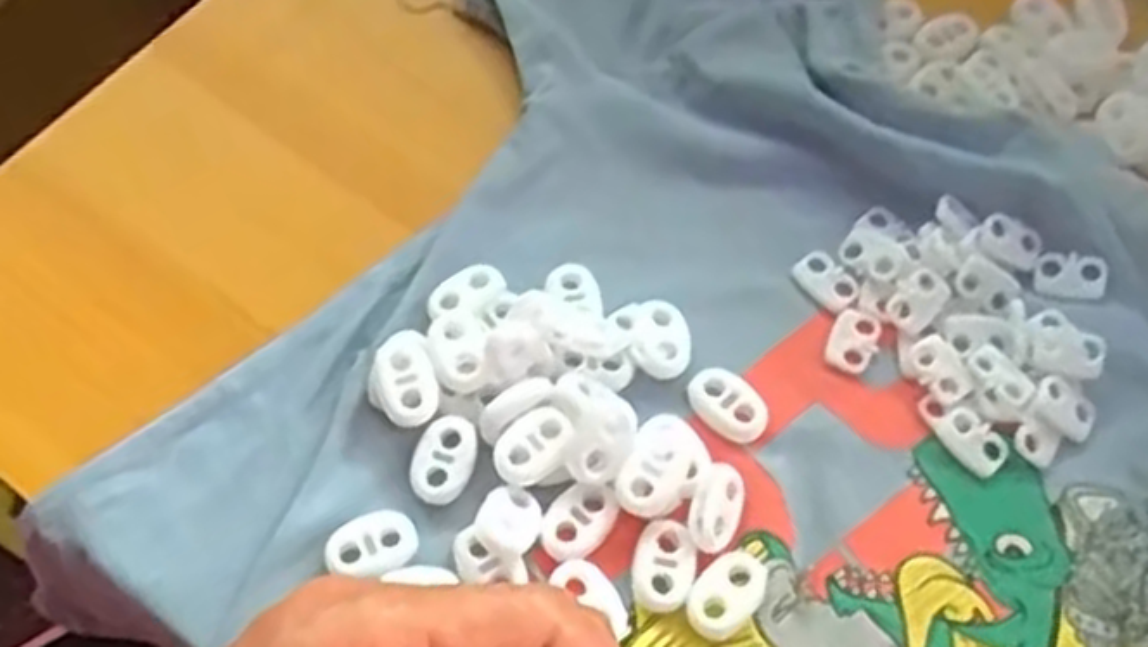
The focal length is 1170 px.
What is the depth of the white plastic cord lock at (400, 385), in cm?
30.3
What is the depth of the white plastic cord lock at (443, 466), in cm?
29.7
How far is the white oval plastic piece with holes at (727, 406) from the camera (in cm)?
30.7
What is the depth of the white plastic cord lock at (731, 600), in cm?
28.5
